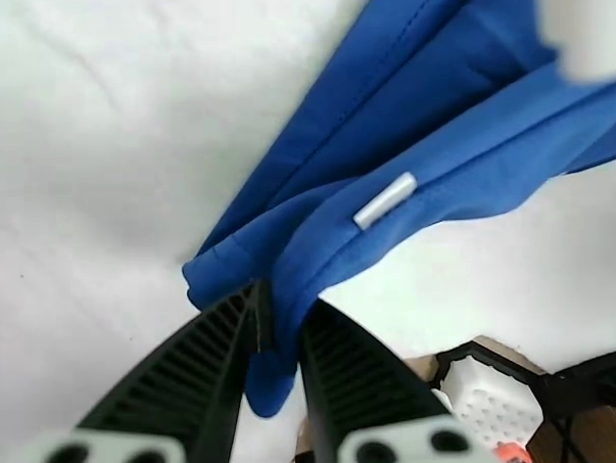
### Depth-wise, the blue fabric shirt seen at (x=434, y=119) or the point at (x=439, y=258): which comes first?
blue fabric shirt seen at (x=434, y=119)

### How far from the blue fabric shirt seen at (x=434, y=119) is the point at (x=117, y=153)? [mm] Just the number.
101

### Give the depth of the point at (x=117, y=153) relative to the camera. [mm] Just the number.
148

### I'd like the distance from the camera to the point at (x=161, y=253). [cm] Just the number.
17.1

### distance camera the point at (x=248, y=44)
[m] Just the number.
0.134

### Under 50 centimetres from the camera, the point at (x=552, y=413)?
yes

